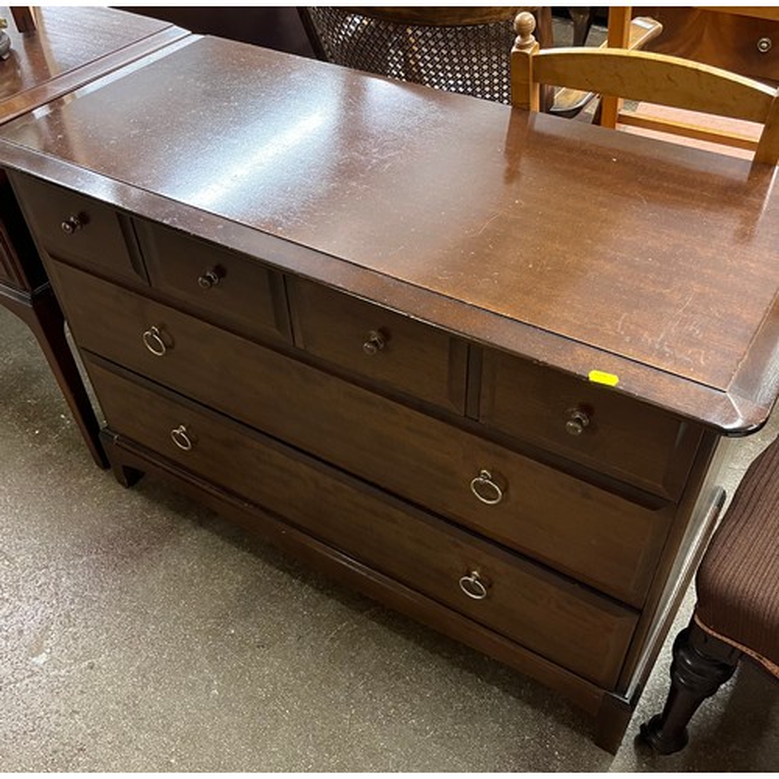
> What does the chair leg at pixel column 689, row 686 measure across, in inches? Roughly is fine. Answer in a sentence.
The chair leg at pixel column 689, row 686 measures 3in across.
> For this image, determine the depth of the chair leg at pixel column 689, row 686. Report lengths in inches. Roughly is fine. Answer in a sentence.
Along the camera's viewing axis, the chair leg at pixel column 689, row 686 is 90in out.
